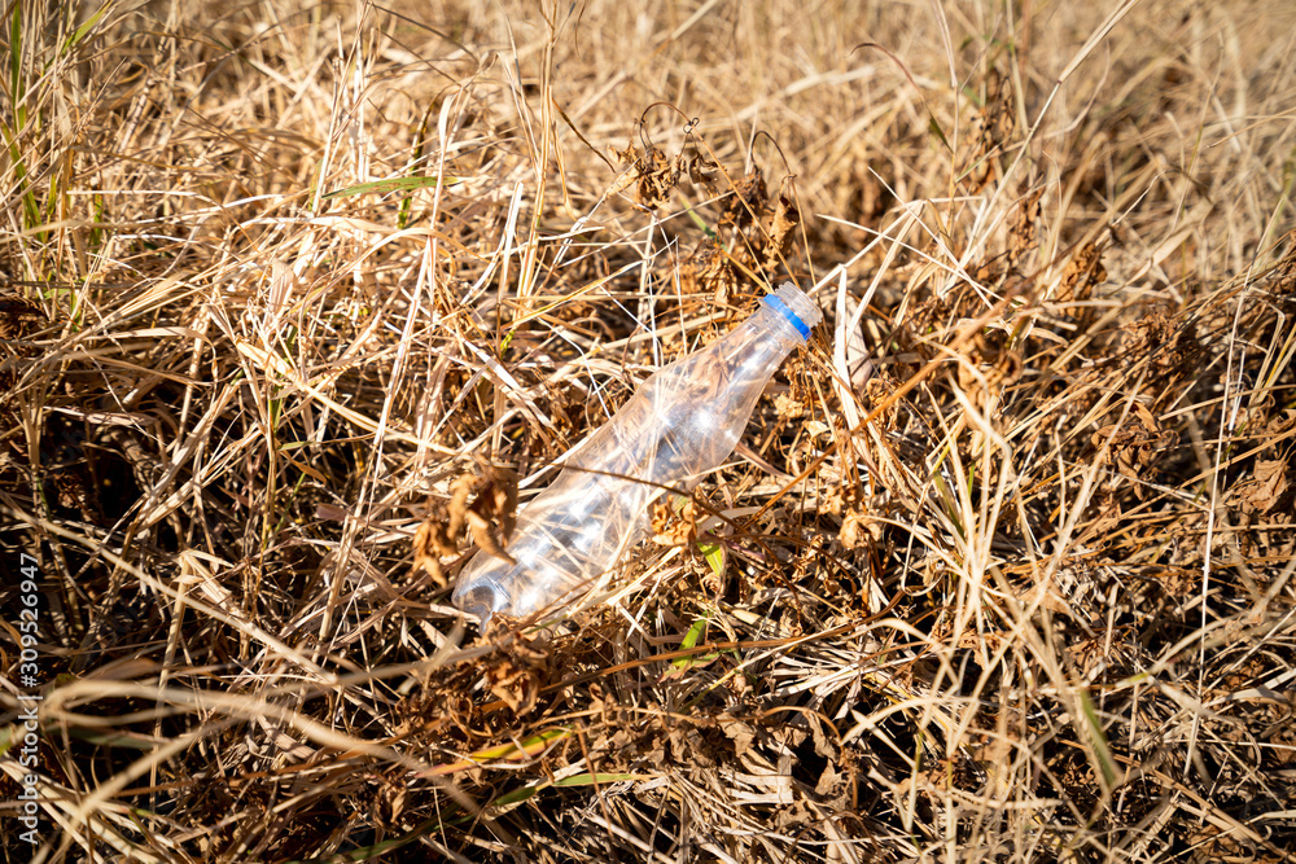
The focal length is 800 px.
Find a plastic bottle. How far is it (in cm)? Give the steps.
Location: (630, 456)
Edge pixels: (477, 617), (809, 298)
Size in the image = √((809 - 477)² + (617 - 298)²) = 460 px
Actual size ≈ 19.5 cm
Depth = focal length · actual size / size in the image = 800 · 19.5 / 460 = 33.9 cm
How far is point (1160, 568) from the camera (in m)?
0.337
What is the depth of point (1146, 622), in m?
0.354
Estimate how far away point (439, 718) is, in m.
0.295
